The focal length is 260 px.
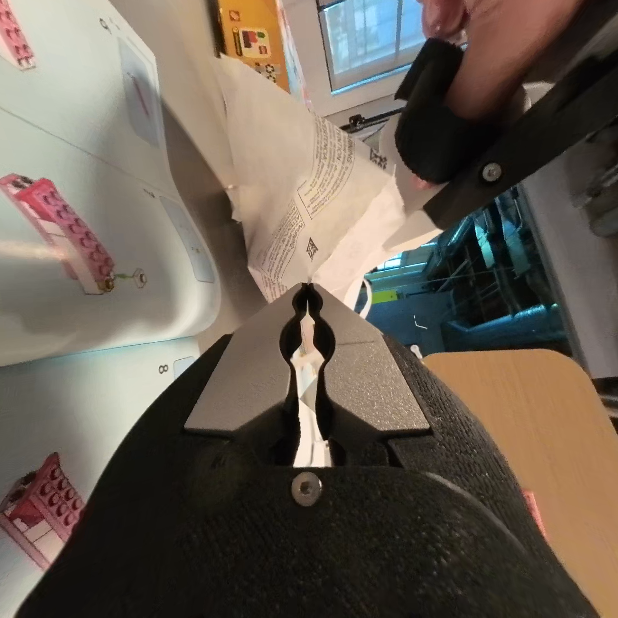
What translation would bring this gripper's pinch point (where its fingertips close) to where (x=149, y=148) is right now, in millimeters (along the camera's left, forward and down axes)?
(96, 3, -83)

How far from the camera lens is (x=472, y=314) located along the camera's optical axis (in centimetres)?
485.6

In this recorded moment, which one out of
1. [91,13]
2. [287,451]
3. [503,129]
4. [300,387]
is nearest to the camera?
[503,129]

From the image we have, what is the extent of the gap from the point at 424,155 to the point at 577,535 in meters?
0.412

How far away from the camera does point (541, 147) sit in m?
0.073

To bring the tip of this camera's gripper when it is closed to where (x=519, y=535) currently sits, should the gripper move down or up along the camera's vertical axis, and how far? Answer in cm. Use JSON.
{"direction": "down", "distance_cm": 5.5}

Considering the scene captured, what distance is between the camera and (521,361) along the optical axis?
0.343 metres

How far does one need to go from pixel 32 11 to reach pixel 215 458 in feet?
0.609

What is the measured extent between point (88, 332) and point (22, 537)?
0.063m

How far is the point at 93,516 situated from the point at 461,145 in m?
0.145

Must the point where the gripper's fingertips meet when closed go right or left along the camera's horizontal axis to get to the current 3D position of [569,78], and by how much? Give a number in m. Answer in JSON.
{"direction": "right", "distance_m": 0.065}

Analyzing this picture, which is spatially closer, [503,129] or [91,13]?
[503,129]

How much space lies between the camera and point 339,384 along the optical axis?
76 millimetres

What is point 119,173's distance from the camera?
12.7 centimetres

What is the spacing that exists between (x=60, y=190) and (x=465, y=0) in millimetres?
142

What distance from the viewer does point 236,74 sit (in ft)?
0.475

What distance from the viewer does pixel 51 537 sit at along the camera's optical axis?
0.280 feet

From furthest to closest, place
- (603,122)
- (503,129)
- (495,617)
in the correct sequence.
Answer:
(503,129), (603,122), (495,617)

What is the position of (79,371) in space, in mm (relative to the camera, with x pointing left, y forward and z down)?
(89, 100, 24)

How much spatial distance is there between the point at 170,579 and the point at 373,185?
0.416ft

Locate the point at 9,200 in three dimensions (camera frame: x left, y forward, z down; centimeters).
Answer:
(8.4, 7.3, -3.1)

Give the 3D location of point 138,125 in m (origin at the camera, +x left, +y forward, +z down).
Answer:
(0.099, 0.151, -0.106)

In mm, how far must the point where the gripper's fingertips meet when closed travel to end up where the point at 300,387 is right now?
238

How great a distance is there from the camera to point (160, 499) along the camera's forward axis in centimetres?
4.9

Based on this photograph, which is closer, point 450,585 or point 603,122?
point 450,585

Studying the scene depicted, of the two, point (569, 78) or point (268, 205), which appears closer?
point (569, 78)

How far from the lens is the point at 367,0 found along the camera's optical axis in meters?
2.247
